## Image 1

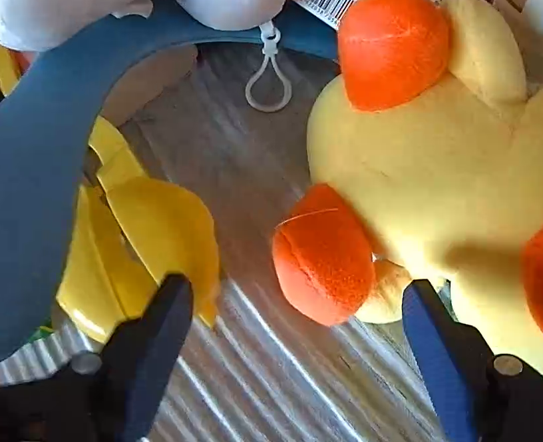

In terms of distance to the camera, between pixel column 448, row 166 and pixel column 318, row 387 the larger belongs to pixel column 318, row 387.
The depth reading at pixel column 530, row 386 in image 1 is 0.066 meters.
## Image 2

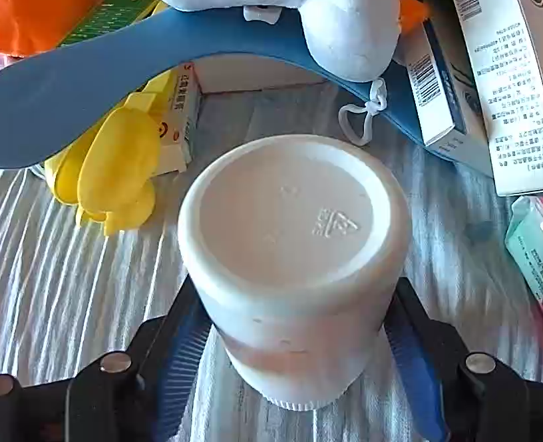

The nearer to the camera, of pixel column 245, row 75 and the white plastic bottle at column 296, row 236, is the white plastic bottle at column 296, row 236.
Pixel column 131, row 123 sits 0.178 meters from the camera.
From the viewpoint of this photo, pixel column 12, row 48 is 0.246 meters away.
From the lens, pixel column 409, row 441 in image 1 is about 0.147 meters away.
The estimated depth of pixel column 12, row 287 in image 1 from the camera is 0.092 meters.
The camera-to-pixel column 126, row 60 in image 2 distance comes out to 0.153 meters.
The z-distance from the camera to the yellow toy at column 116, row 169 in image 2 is 0.177 meters.
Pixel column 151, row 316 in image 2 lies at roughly 0.192 meters from the camera.
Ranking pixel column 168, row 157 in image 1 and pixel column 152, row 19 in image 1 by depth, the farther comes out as pixel column 168, row 157 in image 1.
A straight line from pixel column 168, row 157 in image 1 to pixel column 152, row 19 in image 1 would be 0.073 meters long.
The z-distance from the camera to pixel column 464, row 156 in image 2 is 0.173 meters.
